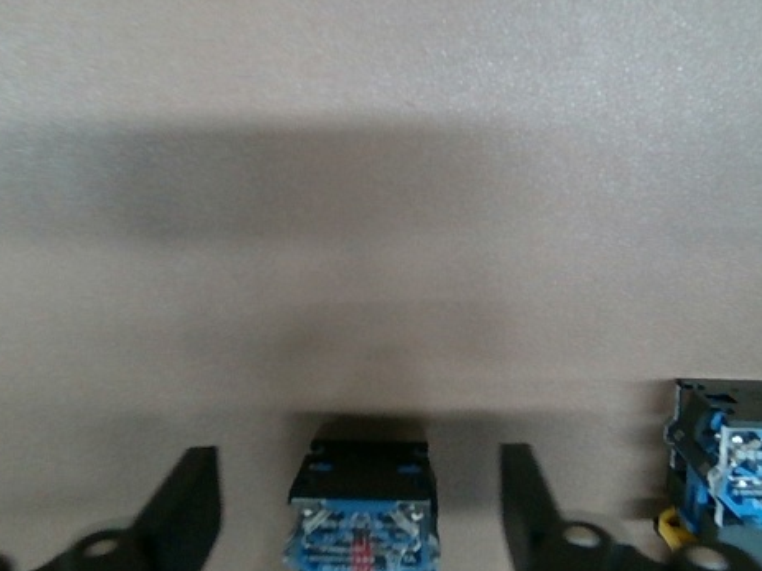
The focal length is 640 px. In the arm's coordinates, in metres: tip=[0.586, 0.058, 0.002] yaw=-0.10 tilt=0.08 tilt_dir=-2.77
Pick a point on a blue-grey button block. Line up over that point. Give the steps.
Blue-grey button block: at (366, 538)
Spot straight below the gripper: (358, 468)
Offset right in the picture ~ 0.004 m
Offset up in the picture ~ -0.007 m
Picture right, in the arm's axes = (cos(yaw), sin(yaw)) = (cos(-0.10), sin(-0.10)) = (0.995, -0.100)
Picture up, in the arm's axes = (-sin(yaw), cos(yaw)) = (0.100, 0.995)
Move = offset right * picture right + offset up * picture up = 0.004 * (0.995, -0.100) + (-0.007) * (0.100, 0.995) = (0.003, -0.007) m
Goal = tip + move = (0.586, 0.058) + (0.003, -0.007) = (0.589, 0.051) m
Length of the move = sqrt(0.003**2 + (-0.007)**2) = 0.008 m
Lined up before the move (within 0.02 m)? 0.008 < 0.02, so yes
